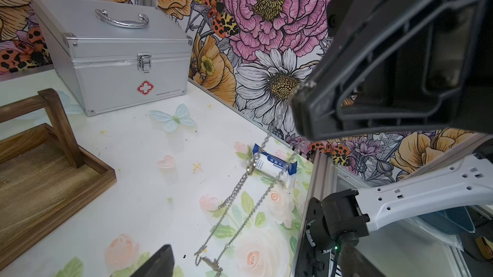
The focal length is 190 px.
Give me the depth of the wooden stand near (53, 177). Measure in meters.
0.32
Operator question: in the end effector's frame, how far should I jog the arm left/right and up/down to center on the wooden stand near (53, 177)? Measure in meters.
0.35 to the left; 0.09 down
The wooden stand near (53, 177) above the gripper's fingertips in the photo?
yes
